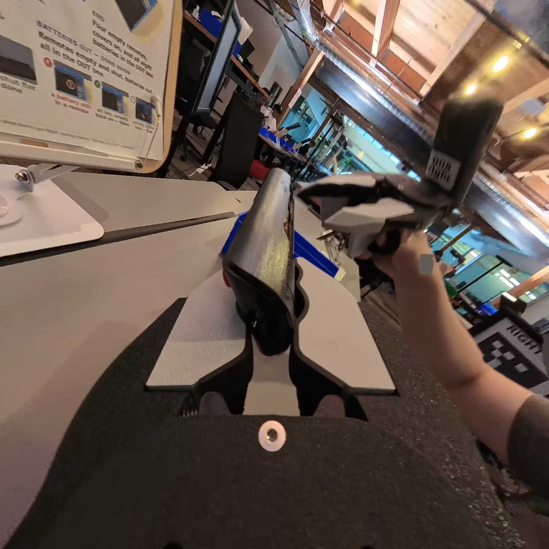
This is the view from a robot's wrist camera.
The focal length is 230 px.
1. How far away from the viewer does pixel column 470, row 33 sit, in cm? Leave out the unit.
274.7
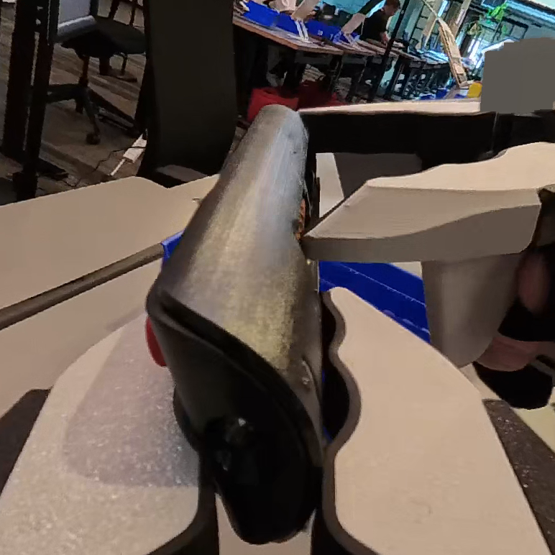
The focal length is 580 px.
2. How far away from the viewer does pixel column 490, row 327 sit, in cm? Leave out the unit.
16.8
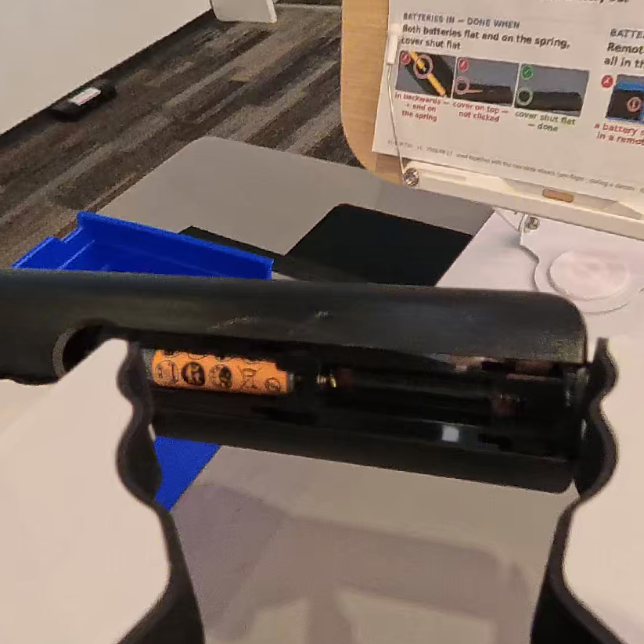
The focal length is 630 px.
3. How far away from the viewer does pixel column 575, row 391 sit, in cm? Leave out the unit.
11.8
